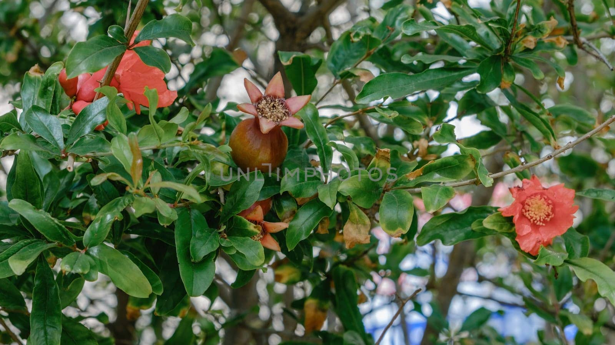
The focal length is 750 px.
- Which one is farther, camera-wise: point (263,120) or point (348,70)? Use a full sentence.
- Of the pair point (263,120) and point (348,70), the one farther out is point (348,70).
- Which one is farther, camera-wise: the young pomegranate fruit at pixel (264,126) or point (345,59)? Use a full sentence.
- Of the pair the young pomegranate fruit at pixel (264,126) and point (345,59), the one farther out is point (345,59).
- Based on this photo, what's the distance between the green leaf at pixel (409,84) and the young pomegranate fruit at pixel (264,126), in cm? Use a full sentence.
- The Euclidean distance from the green leaf at pixel (409,84) to the young pomegranate fruit at pixel (264,126) measures 9.7 cm.
